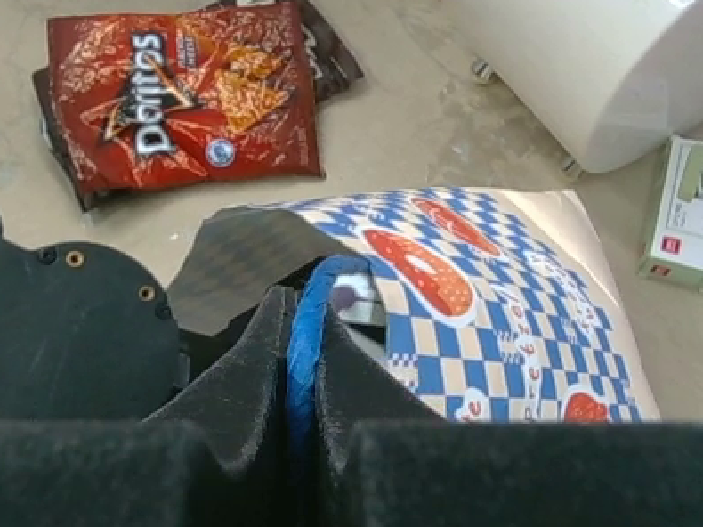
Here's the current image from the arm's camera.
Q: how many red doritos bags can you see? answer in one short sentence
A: there's one red doritos bag.
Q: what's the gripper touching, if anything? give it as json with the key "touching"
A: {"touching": "blue and white checkered paper bag"}
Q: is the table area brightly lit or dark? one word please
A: bright
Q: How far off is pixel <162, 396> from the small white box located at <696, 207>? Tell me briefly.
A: Around 49.1 cm.
